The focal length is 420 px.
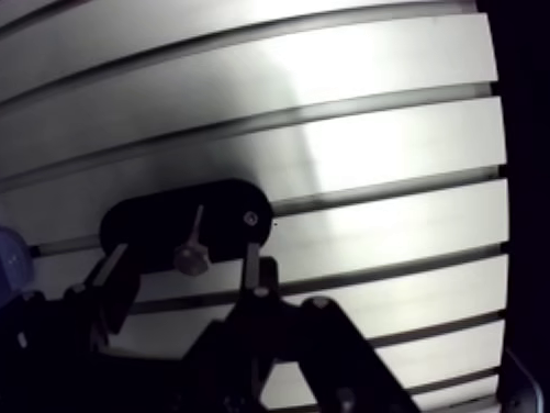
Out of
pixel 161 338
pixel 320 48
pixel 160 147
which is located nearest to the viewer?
pixel 320 48

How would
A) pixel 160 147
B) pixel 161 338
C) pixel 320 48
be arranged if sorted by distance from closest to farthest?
pixel 320 48
pixel 160 147
pixel 161 338

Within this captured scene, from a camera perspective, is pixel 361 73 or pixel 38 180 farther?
pixel 38 180

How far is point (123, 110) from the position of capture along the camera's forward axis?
22.7 centimetres

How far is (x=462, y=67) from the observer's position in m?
0.213

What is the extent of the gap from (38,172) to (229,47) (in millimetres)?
148

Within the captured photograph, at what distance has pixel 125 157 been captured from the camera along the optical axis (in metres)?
0.240

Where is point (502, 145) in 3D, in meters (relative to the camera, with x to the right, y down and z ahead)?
(0.135, -0.037, 0.223)

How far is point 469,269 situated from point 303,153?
5.06 inches

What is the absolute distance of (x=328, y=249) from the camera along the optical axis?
244 mm

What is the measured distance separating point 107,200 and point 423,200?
0.616ft

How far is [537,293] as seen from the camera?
0.821ft

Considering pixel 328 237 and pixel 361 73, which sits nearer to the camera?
pixel 361 73

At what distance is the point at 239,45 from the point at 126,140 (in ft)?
0.275

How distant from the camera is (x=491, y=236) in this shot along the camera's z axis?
0.780 feet

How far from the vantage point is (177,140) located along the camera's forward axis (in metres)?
0.237

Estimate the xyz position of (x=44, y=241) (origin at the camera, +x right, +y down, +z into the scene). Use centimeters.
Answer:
(-15.4, 2.2, 25.0)

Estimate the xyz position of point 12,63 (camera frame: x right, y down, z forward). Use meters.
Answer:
(-0.167, -0.093, 0.220)

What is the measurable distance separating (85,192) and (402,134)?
19.1 cm

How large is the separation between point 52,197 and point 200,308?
12.0 cm

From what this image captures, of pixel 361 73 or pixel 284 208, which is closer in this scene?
pixel 361 73

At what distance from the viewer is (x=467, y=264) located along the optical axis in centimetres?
24.4

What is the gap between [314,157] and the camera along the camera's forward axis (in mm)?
231
